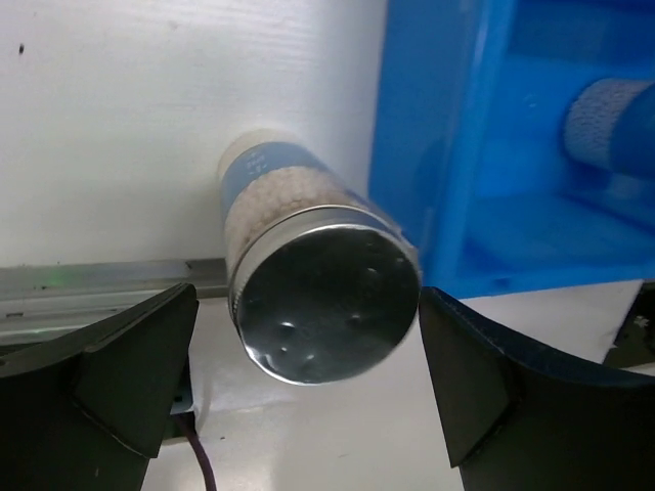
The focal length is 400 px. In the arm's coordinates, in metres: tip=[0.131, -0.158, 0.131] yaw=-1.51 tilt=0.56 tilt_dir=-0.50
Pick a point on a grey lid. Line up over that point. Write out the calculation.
Grey lid: pixel (325, 286)
Spot straight below the gripper: (305, 294)
Error right in the image: about -0.001 m
Error up in the image: about 0.018 m
Image right, in the arm's axes = (cos(yaw), sin(yaw)) = (cos(-1.51), sin(-1.51)) = (0.061, -0.998)
Image up, in the arm's axes = (-sin(yaw), cos(yaw)) = (0.998, 0.061)
Move = error right * image right + error up * image up = -0.001 * (0.061, -0.998) + 0.018 * (0.998, 0.061) = (0.018, 0.002) m
New position = tip + move = (0.131, -0.158) + (0.018, 0.002) = (0.149, -0.156) m
Distance to move = sqrt(0.018^2 + 0.002^2) = 0.018 m
Lined up before moving (within 0.02 m)? 0.018 < 0.02, so yes
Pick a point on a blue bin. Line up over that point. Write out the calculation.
Blue bin: pixel (504, 215)
Spot straight below the gripper: (305, 294)
Error right in the image: about 0.152 m
Error up in the image: about -0.008 m (as if seen from straight overhead; perspective puts the point's pixel above the landing spot)
Image right, in the arm's axes = (cos(yaw), sin(yaw)) = (cos(-1.51), sin(-1.51)) = (0.061, -0.998)
Image up, in the arm's axes = (-sin(yaw), cos(yaw)) = (0.998, 0.061)
Move = error right * image right + error up * image up = 0.152 * (0.061, -0.998) + (-0.008) * (0.998, 0.061) = (0.001, -0.152) m
New position = tip + move = (0.131, -0.158) + (0.001, -0.152) = (0.132, -0.310) m
Distance to move = sqrt(0.001^2 + (-0.152)^2) = 0.152 m
Lined up before moving (within 0.02 m)? 0.152 >= 0.02, so no
